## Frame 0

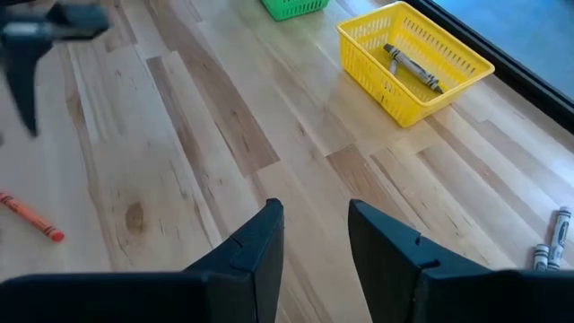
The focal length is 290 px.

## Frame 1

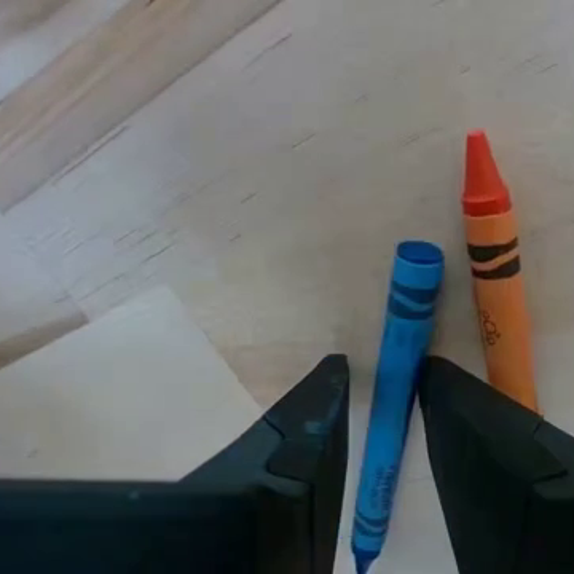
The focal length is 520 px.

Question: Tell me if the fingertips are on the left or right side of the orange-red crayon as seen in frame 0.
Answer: right

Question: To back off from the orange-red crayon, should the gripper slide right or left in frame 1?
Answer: left

